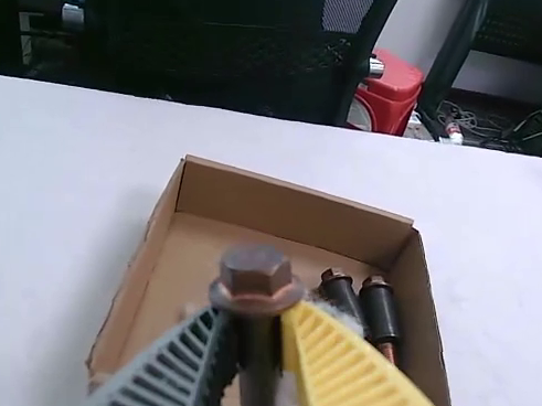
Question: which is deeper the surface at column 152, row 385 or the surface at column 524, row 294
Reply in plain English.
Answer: It would be the surface at column 524, row 294.

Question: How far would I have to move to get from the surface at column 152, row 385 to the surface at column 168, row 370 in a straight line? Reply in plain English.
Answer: Approximately 0.5 cm.

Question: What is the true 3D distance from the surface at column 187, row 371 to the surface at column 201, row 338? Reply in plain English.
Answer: I get 1.4 cm.

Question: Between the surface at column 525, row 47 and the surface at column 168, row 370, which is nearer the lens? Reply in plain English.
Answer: The surface at column 168, row 370 is closest.

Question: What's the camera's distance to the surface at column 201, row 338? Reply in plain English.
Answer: About 11.1 cm.

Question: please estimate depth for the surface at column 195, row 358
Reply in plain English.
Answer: Depth: 10.1 cm.

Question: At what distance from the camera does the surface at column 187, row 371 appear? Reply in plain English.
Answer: It's about 9.7 cm away.

